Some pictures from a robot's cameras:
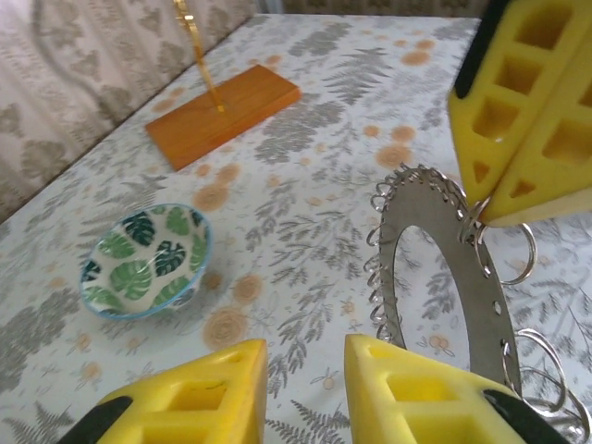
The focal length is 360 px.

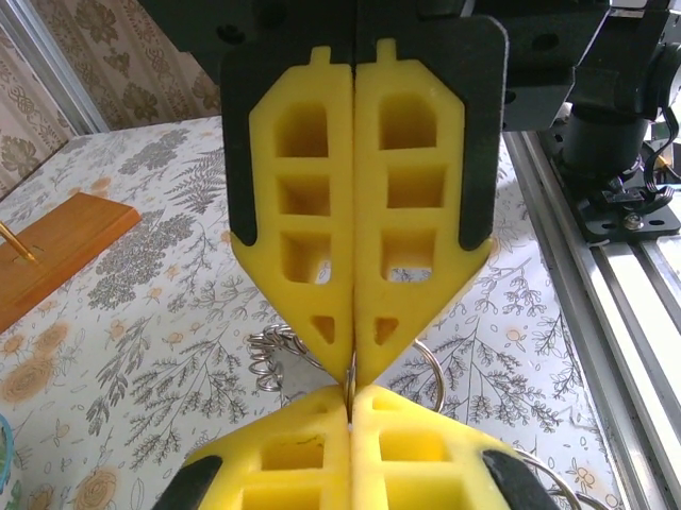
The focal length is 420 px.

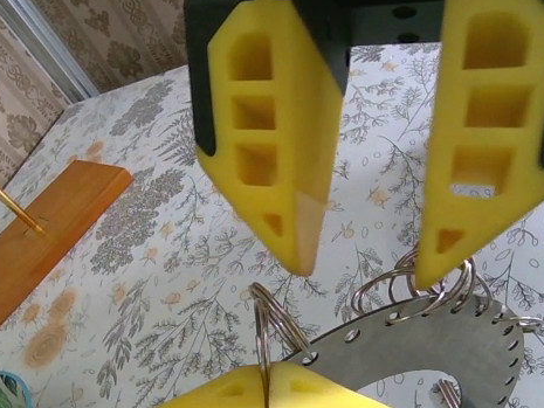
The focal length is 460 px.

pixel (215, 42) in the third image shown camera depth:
0.103m
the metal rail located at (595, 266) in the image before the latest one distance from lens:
0.324m
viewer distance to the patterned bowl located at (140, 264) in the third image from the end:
0.366m
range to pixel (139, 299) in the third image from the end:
0.343m
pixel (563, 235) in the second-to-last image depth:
0.355m
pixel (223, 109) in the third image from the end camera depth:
0.521m
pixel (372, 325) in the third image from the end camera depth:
0.293m
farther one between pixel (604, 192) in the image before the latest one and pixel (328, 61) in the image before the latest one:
pixel (604, 192) in the image before the latest one
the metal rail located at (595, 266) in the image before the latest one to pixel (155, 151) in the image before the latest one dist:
0.595m
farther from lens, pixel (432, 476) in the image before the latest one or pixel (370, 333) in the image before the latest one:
pixel (370, 333) in the image before the latest one
